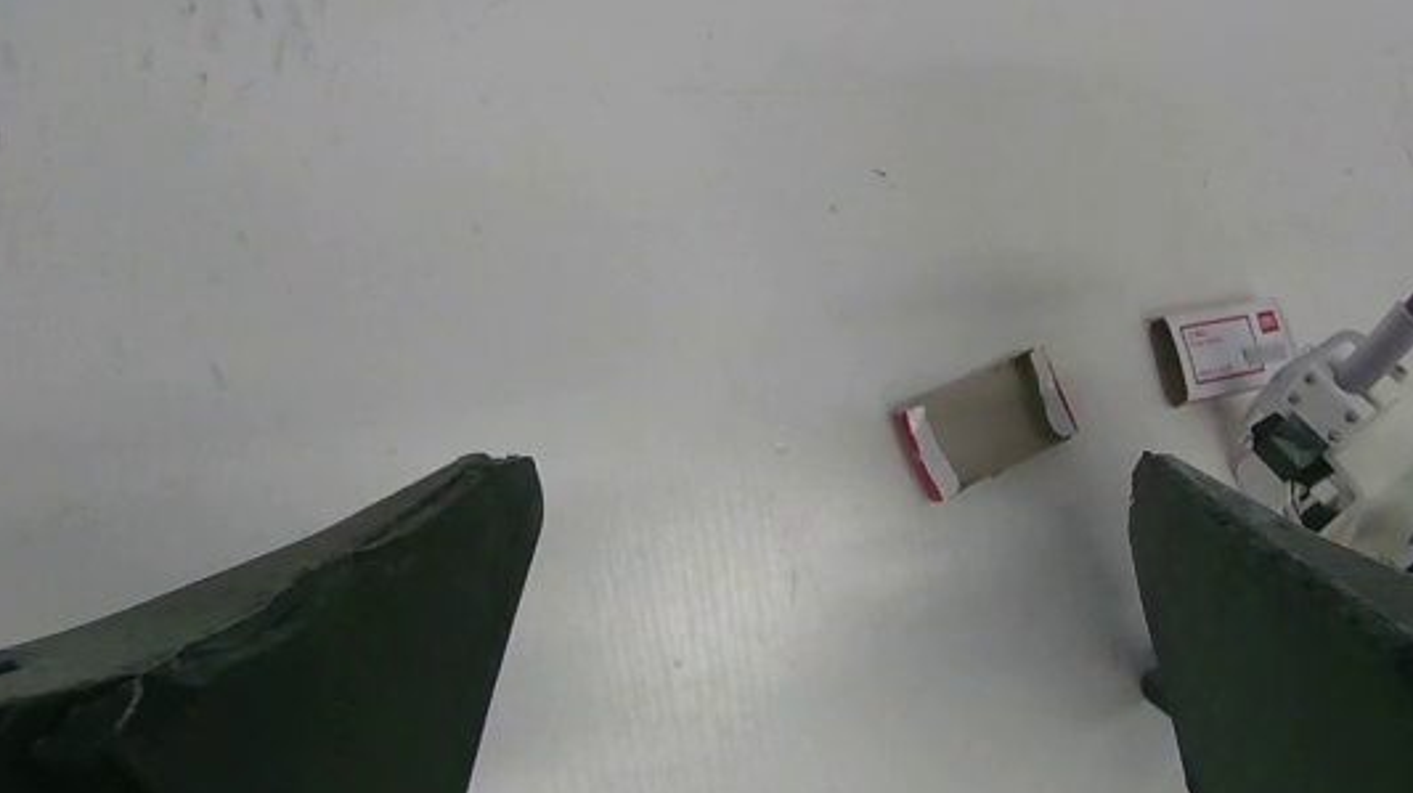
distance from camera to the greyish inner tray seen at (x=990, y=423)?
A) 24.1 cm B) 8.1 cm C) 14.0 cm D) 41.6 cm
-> D)
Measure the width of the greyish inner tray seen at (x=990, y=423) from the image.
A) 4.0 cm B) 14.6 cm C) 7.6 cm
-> A)
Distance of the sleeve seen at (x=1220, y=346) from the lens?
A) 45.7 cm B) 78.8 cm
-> A)
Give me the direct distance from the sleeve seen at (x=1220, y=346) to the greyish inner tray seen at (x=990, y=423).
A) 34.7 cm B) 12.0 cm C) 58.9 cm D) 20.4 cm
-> B)
